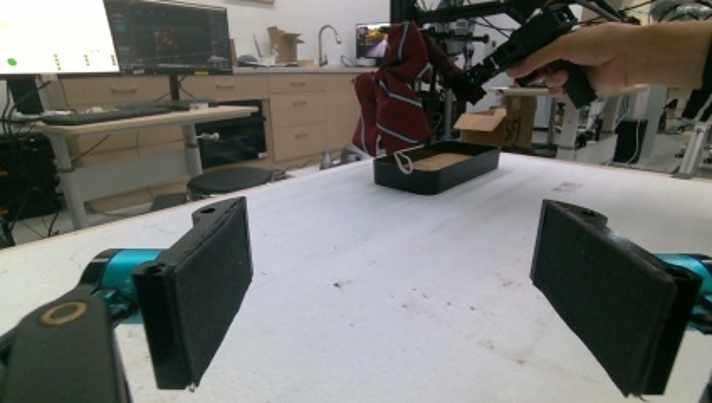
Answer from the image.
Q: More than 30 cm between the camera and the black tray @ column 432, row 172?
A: Yes.
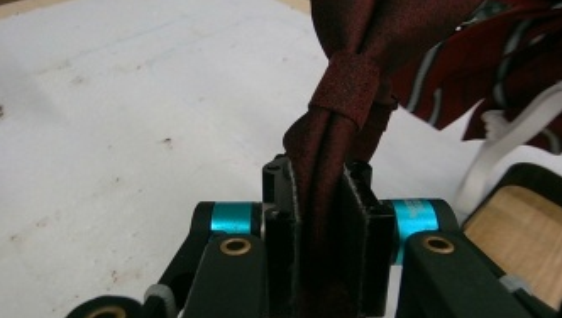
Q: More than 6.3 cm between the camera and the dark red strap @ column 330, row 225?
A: Yes.
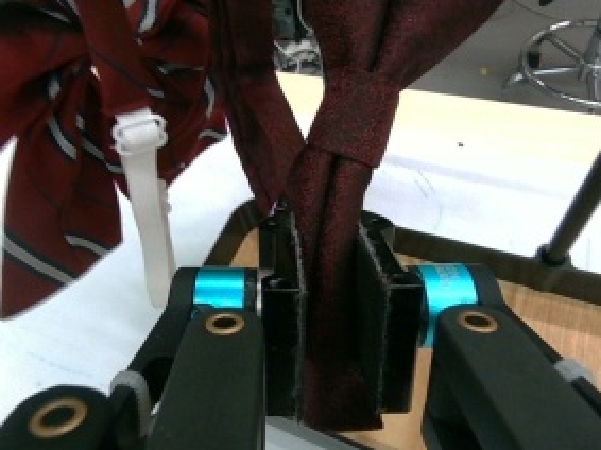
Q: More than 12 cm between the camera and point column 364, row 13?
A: No.
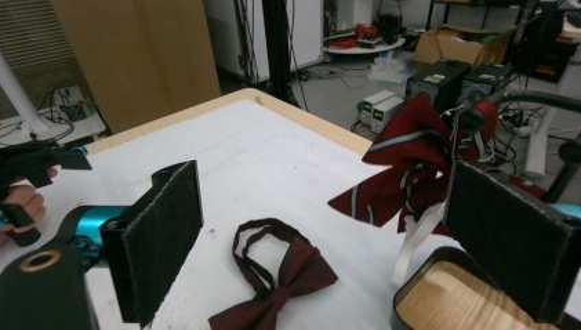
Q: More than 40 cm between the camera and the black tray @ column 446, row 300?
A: No.
